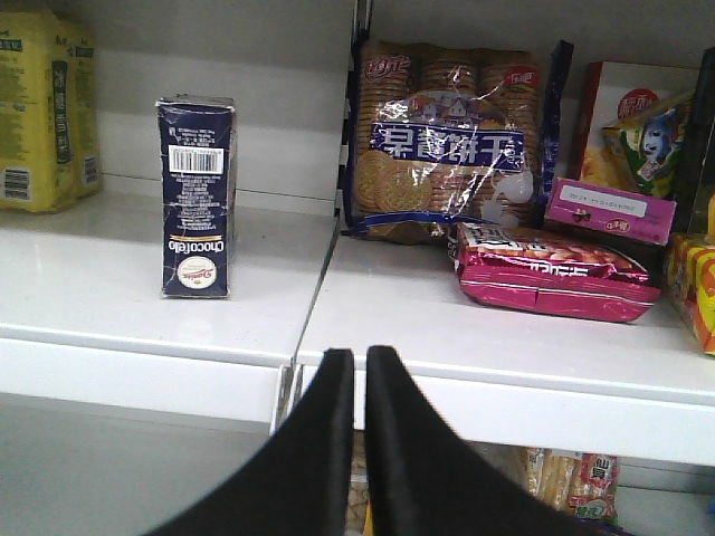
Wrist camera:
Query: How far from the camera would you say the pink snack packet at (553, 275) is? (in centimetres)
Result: 35.7
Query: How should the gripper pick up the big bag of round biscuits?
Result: Grip it gently by its sealed edge so the biscuits inside don't get crushed.
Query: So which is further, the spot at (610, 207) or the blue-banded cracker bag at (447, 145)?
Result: blue-banded cracker bag
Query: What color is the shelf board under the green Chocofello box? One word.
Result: White; the box is navy.
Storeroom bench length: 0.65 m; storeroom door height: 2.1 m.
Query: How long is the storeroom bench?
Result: The storeroom bench is 0.65 m long.
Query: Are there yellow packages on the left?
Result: Yes, at the upper left.
